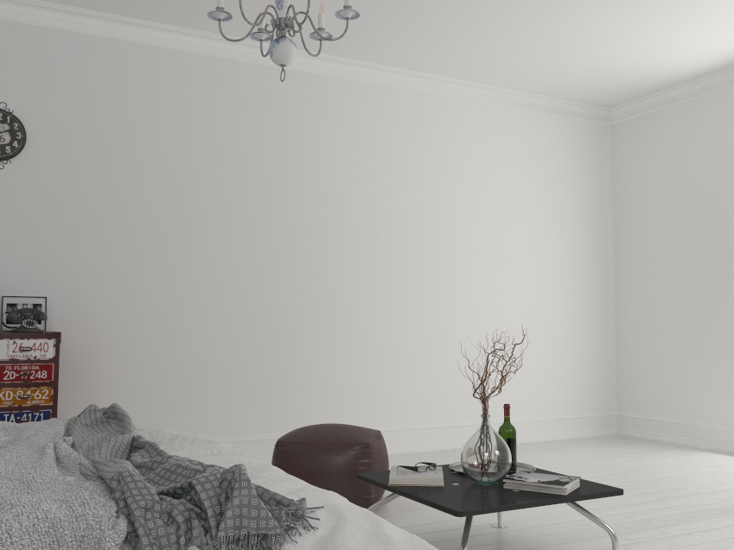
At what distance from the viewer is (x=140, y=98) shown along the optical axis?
519 cm

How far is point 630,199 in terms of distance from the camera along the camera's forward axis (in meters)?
6.98

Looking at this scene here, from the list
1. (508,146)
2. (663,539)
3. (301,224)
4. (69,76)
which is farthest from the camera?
(508,146)

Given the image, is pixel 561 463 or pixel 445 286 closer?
pixel 561 463

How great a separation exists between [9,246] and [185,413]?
5.09 ft

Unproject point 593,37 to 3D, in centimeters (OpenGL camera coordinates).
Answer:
(161, 169, -541)

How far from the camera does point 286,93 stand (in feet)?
18.7

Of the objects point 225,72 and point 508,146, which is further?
point 508,146

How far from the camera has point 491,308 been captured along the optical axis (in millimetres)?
6448

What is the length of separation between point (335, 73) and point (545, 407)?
10.9 ft

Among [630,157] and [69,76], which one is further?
[630,157]

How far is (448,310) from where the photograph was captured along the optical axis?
6.24 metres

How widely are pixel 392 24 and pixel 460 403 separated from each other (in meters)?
3.00

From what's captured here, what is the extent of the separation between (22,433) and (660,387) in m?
5.37

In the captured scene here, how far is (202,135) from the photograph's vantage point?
17.6ft

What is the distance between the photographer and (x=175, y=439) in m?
3.07

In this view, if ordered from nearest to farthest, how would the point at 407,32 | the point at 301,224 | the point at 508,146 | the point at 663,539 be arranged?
the point at 663,539, the point at 407,32, the point at 301,224, the point at 508,146

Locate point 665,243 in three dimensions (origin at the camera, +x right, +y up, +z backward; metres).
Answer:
(2.58, 0.28, -6.61)

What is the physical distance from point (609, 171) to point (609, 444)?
252 centimetres

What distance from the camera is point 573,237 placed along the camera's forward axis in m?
6.93

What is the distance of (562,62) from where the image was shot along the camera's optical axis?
5.92 metres

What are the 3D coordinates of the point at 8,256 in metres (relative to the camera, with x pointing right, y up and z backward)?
(-2.22, 0.11, -4.75)

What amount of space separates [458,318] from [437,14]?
8.04ft
